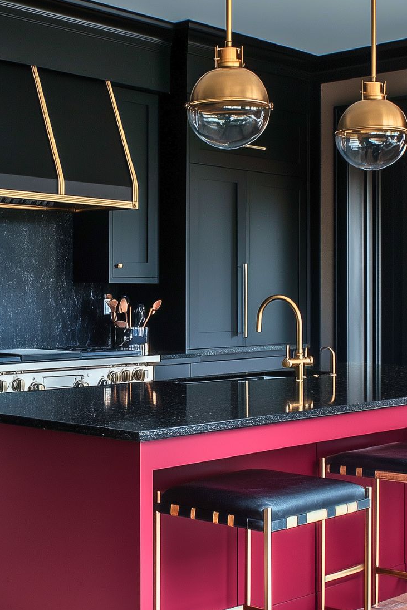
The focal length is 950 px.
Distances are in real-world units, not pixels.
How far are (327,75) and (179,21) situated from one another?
3.91ft

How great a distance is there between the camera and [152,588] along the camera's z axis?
2.49 meters

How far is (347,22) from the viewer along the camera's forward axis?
530 cm

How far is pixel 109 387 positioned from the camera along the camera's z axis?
3.58m

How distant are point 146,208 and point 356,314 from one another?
1.58 meters

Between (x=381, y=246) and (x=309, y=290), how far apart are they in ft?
4.43

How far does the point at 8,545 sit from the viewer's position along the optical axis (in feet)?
8.93

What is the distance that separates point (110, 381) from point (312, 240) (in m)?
1.92

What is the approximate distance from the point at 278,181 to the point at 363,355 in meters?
1.25

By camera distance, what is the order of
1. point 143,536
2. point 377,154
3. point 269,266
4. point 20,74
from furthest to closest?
point 269,266, point 20,74, point 377,154, point 143,536

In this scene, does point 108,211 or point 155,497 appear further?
point 108,211

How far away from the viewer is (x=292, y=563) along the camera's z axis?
3.26m

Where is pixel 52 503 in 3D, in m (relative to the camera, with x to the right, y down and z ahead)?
(-0.41, 0.54, 2.59)

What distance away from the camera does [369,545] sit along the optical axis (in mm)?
2815

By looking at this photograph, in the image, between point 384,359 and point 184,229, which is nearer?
point 184,229

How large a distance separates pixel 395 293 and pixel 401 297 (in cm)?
9

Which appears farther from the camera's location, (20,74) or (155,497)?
(20,74)

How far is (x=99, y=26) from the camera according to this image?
5.08 m

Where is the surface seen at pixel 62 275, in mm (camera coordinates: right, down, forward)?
(-804, -166, 5415)

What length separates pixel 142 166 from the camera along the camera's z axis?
540cm

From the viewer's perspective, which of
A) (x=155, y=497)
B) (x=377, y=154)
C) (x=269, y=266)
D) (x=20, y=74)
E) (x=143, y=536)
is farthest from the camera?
(x=269, y=266)

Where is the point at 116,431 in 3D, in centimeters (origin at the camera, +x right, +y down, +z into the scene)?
(-22, 31, 235)

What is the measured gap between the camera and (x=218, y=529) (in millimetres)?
3026
